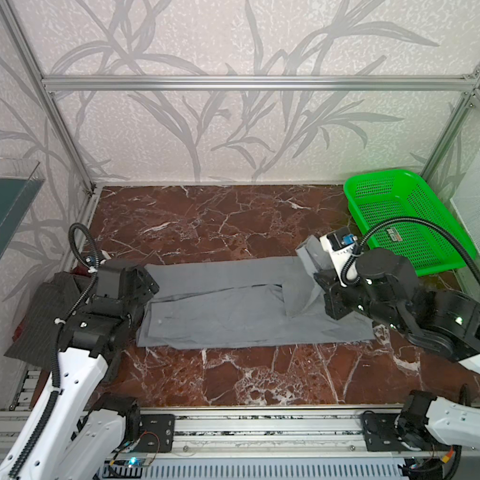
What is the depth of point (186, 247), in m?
1.08
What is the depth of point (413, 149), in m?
1.19
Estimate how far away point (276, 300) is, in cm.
94.4
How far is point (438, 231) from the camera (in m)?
0.53
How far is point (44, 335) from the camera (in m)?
0.84
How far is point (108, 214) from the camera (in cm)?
116.9
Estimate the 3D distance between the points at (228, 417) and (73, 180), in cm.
90.0
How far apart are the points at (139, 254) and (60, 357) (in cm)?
57.6
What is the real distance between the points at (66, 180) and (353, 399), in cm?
105.6
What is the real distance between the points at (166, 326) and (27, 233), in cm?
45.9
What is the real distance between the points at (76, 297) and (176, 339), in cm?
27.3
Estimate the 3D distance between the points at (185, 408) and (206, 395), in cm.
5.4
